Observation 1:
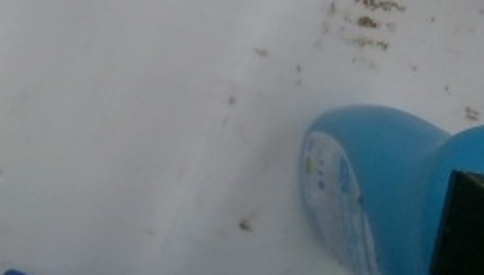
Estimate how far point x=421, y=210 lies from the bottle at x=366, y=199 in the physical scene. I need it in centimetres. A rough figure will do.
Approximately 4 cm

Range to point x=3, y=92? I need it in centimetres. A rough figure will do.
Approximately 26 cm

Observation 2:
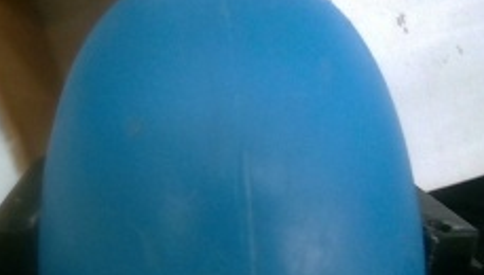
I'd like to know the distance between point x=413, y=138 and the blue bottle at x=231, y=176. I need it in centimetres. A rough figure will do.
Approximately 42 cm

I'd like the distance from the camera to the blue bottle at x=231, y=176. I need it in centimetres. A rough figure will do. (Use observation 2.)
Approximately 6 cm

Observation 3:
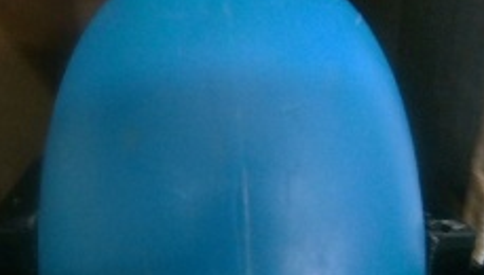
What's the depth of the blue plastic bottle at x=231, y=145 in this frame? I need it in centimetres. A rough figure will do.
Approximately 7 cm

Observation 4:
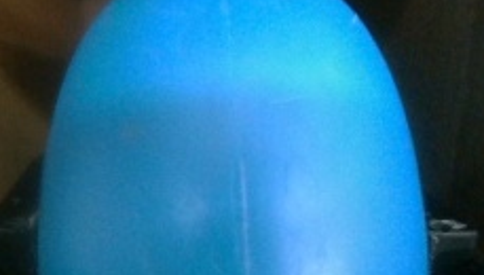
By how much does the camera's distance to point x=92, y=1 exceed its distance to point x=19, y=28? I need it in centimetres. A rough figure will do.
Approximately 7 cm

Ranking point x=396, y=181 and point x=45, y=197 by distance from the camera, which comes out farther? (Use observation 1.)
Point x=45, y=197

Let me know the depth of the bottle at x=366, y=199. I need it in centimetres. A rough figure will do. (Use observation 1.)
Approximately 17 cm

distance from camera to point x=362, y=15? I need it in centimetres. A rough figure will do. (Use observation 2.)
Approximately 42 cm

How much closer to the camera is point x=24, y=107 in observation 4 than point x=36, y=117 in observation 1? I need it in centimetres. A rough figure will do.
15 cm

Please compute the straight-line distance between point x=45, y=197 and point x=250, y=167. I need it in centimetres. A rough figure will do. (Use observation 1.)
Approximately 13 cm

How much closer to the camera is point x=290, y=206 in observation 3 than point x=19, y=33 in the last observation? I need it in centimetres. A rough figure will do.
5 cm

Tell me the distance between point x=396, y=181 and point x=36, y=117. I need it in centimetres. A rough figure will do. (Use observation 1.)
Approximately 20 cm

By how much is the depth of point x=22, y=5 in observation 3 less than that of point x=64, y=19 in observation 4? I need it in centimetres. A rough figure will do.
4 cm

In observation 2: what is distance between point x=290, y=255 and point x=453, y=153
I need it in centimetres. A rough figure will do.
Approximately 44 cm

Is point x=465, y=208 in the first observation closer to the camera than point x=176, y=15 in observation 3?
Nope

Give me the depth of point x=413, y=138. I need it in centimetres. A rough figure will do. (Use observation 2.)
Approximately 45 cm

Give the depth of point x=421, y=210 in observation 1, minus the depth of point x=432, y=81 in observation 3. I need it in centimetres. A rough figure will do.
5 cm

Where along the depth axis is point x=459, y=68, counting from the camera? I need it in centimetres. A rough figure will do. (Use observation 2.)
Approximately 44 cm

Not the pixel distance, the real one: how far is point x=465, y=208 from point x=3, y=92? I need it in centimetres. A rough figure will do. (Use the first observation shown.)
Approximately 25 cm

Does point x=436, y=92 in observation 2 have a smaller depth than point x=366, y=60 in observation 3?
Nope

